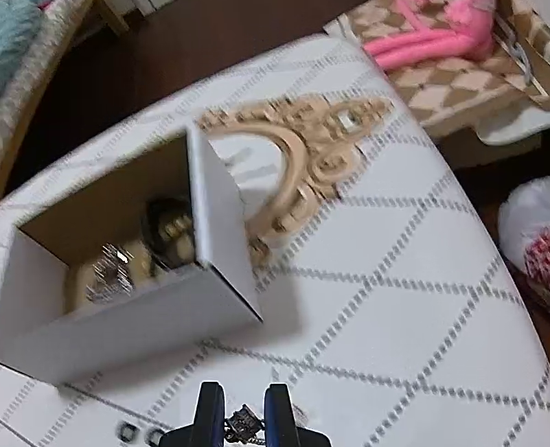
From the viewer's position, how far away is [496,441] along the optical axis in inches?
6.46

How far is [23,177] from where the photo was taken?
154.8cm

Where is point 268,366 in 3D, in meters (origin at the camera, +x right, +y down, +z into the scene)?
(-0.003, 0.081, 0.232)

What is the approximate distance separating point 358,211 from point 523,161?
0.621 metres

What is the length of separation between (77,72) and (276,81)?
2.080 m

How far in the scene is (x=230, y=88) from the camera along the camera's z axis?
0.424 metres

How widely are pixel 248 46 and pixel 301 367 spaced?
141.6cm

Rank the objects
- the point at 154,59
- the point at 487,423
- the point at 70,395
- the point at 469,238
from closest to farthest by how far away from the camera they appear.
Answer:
the point at 487,423 → the point at 469,238 → the point at 70,395 → the point at 154,59

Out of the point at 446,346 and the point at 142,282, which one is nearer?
the point at 446,346

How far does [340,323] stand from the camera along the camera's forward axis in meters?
0.233

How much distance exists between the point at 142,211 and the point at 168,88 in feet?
4.207

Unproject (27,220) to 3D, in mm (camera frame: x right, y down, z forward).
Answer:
(-200, -8, 303)

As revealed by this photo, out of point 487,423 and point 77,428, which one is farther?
point 77,428

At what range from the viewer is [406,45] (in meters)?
0.725

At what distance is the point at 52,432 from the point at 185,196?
0.208 meters

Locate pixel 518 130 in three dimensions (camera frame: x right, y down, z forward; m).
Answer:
(0.380, -0.159, 0.576)

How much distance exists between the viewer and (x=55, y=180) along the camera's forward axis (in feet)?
1.522

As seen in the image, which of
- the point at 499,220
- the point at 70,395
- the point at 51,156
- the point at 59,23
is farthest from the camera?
the point at 51,156

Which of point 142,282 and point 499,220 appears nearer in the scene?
point 142,282

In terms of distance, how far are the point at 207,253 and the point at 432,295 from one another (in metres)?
0.124

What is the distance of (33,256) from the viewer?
0.311 metres

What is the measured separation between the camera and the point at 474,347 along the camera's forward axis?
0.645 ft

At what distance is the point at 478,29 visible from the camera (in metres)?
0.620
